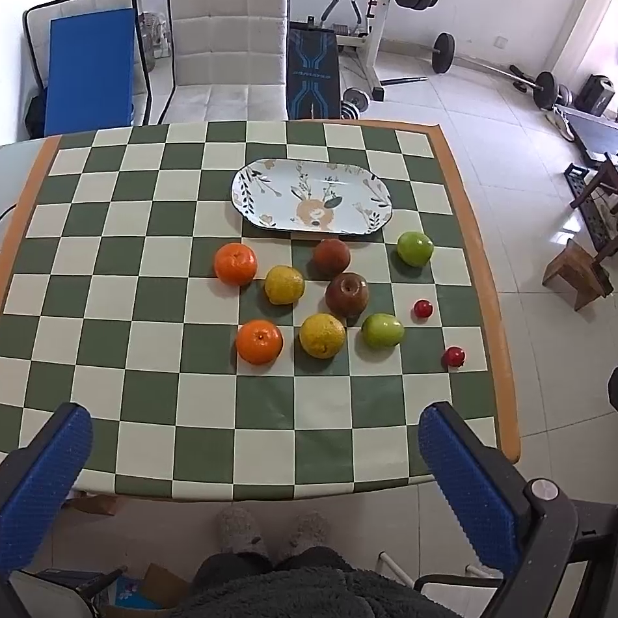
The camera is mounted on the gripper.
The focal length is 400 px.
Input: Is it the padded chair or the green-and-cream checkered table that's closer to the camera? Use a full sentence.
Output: Between the padded chair and the green-and-cream checkered table, the one closer to the camera is the green-and-cream checkered table.
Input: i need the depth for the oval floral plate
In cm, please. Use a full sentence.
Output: The photo places the oval floral plate at a depth of 66.4 centimeters.
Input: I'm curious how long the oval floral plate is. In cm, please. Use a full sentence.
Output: The longest side of the oval floral plate is approximately 27.5 centimeters.
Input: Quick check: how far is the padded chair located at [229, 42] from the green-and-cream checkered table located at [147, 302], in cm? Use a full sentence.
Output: Measured point to point, the padded chair and the green-and-cream checkered table are 101.3 centimeters apart.
